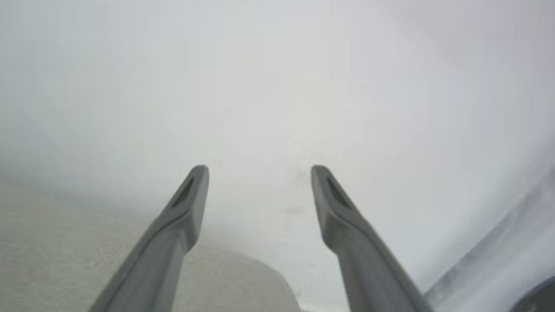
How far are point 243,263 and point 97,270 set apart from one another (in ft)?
0.69

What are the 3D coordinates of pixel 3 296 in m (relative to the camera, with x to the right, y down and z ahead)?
(-0.247, 0.128, 0.202)

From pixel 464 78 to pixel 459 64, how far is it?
0.03 metres

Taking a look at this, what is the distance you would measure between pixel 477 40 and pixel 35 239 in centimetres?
67.8

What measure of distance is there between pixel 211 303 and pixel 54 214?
9.05 inches

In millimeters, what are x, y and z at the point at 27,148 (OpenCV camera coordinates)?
(-445, -14, 415)

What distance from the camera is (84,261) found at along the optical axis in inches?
10.63

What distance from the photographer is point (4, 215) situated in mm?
263

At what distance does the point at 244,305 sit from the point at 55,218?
0.27 metres

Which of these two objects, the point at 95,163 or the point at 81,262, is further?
the point at 95,163

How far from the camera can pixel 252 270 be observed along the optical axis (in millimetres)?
408

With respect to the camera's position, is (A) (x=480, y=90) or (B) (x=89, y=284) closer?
(B) (x=89, y=284)

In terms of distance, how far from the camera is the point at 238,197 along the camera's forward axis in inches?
21.35

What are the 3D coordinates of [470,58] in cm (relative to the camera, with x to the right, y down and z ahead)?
(31.8, -16.1, 44.6)

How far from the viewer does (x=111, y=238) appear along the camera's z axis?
31.6 cm

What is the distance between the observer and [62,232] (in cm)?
28.6

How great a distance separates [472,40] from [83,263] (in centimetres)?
63.5

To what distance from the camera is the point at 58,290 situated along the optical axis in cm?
23.2

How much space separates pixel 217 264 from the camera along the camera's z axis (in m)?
0.38

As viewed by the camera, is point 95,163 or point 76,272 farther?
point 95,163

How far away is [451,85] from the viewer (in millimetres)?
464
